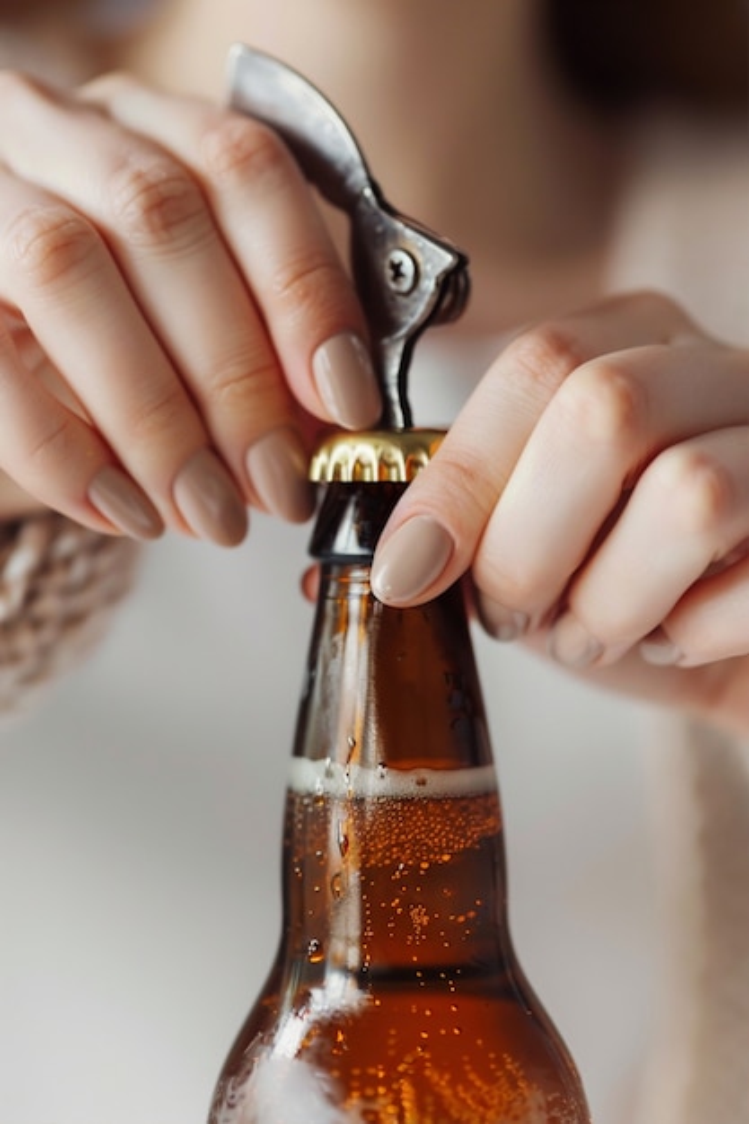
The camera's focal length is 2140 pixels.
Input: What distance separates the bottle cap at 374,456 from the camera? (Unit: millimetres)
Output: 463 mm
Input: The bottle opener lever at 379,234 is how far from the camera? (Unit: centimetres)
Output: 48.8 cm
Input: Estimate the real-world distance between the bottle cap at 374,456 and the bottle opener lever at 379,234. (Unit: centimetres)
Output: 5.8 cm
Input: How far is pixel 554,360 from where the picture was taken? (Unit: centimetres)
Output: 51.0 cm
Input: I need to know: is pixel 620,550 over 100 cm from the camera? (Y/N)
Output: N
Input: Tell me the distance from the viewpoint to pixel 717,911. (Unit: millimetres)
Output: 623 mm
